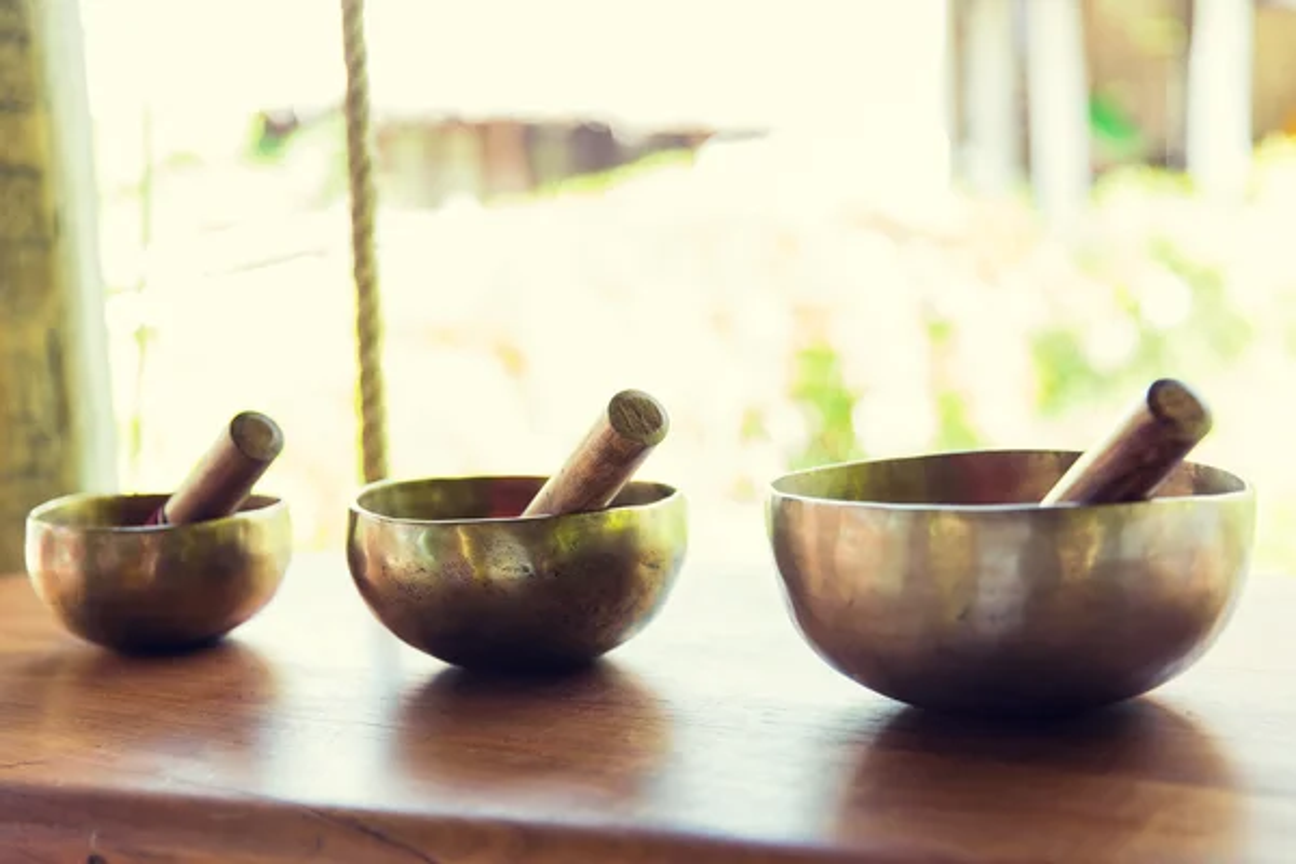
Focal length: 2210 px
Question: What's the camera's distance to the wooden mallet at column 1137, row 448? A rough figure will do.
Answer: 82 centimeters.

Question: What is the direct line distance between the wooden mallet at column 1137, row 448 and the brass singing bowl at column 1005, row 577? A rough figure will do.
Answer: 7 centimeters.

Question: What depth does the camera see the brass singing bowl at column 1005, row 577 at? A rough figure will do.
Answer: 81 centimeters.

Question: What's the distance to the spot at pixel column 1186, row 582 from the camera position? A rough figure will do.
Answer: 82 centimeters.

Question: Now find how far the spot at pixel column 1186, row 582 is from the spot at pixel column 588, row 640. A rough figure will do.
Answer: 26 centimeters.

